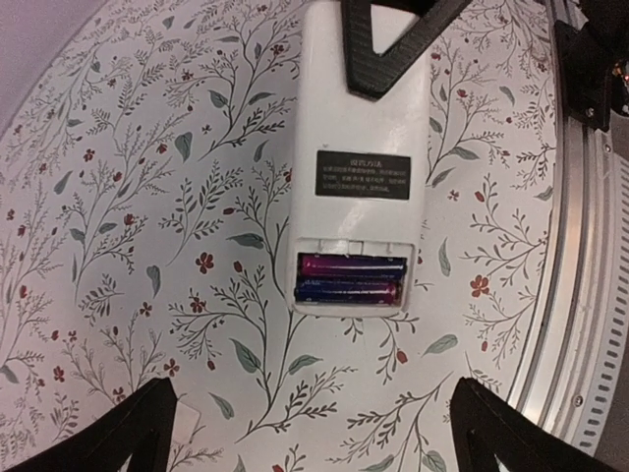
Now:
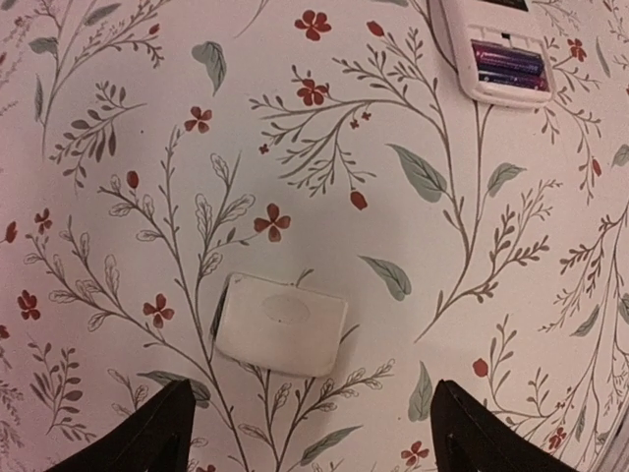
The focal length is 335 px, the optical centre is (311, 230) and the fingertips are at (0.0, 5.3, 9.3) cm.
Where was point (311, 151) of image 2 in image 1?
[192, 337]
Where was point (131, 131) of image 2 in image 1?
[116, 306]
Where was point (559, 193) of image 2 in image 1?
[353, 375]
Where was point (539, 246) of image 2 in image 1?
[327, 408]
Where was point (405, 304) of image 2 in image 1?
[230, 421]
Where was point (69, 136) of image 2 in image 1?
[88, 297]
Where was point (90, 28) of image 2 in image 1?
[101, 235]
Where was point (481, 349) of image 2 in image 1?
[278, 459]
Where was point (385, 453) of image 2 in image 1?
out of view
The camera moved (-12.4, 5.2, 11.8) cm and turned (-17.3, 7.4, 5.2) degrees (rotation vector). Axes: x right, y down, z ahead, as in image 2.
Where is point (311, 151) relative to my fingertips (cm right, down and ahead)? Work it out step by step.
Match in image 1: (192, 337)
Lens distortion: too large to triangulate
Estimated depth ~ 13.4 cm
Right of the camera = (x - centre x) * depth / focal length = (311 - 311) * 13.4 / 335 = 0.0 cm
Down from the camera = (y - centre y) * depth / focal length = (151 - 230) * 13.4 / 335 = -3.2 cm
From the fingertips = (right, down, depth) - fingertips = (0.0, -3.2, 13.4) - (0.0, 5.3, 9.3) = (0.0, -8.5, 4.1) cm
Is that point where the fingertips would close? no
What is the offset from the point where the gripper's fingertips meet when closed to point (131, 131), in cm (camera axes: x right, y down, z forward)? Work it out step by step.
Match in image 1: (116, 306)
Lens distortion: too large to triangulate
Estimated depth ~ 13.0 cm
Right of the camera ~ -8.0 cm
Down from the camera ~ -4.4 cm
From the fingertips = (right, down, depth) - fingertips = (-8.0, -4.4, 13.0) - (0.0, 5.3, 9.3) = (-8.0, -9.7, 3.7) cm
Is that point where the fingertips would close? no
